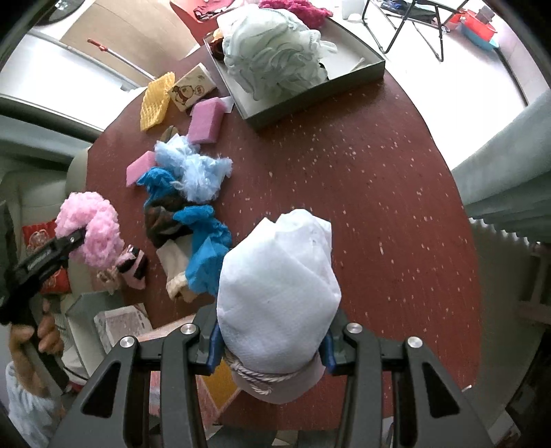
**Question:** From the camera's point of view, how much farther is the printed box at column 189, row 91 than the pale green bath pouf at column 276, row 59?
**Answer:** 113 millimetres

**Question:** In this picture, how far from the camera is the point at column 425, row 187?
**Answer:** 186 millimetres

**Question:** Say how far the pale green bath pouf at column 276, row 59 is from the grey tray at column 310, row 93.
**Answer:** 67 millimetres

**Question:** Given 400 millimetres, is the grey tray at column 310, row 93 nearer the camera than that? Answer yes or no.
**Answer:** yes

**Question:** Depth to the point at column 422, row 343, please.
**Answer:** 61 millimetres

**Question:** is the camera less than 140 millimetres away from the point at column 413, row 215
Answer yes or no.
**Answer:** no

**Question:** What's the distance between the printed box at column 189, row 91 and the point at column 422, row 343?
**Answer:** 398 millimetres

